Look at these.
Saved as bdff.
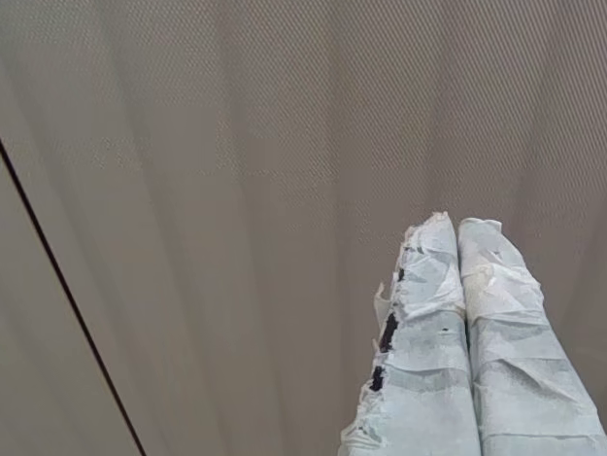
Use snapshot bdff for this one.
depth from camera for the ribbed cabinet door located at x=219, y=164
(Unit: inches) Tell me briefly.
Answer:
Maybe 12.3 inches.
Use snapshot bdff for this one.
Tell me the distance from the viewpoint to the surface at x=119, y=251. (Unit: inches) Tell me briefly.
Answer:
Approximately 14.0 inches.
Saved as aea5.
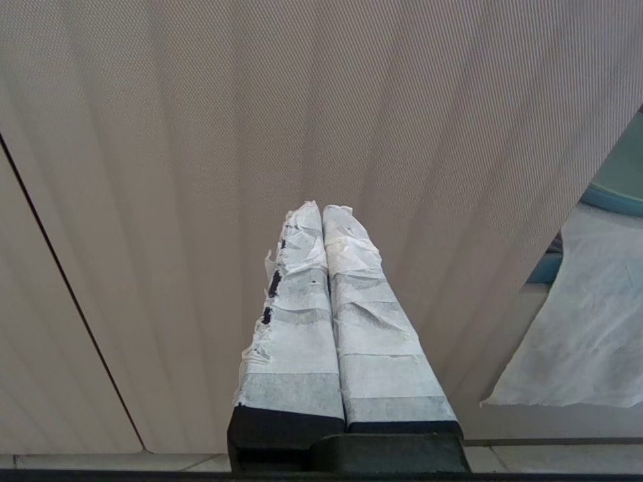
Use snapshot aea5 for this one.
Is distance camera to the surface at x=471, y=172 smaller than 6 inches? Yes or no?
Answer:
no
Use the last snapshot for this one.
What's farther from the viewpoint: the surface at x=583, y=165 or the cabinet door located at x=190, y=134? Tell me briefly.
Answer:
The surface at x=583, y=165 is the farther one.
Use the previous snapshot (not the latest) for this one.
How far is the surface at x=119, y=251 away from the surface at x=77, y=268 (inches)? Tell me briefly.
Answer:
Just about 1.2 inches.
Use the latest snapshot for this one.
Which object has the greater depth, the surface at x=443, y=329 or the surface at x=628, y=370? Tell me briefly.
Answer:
The surface at x=628, y=370 is further away.
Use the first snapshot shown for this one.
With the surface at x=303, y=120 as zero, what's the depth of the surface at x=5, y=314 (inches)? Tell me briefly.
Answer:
Roughly 4.2 inches.
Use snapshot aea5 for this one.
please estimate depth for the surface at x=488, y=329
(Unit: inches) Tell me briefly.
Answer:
18.5 inches from the camera.
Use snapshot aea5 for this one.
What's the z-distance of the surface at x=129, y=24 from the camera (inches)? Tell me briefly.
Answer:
The surface at x=129, y=24 sits about 9.1 inches away.
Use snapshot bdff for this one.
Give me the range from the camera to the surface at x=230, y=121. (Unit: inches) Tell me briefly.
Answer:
Approximately 11.7 inches.
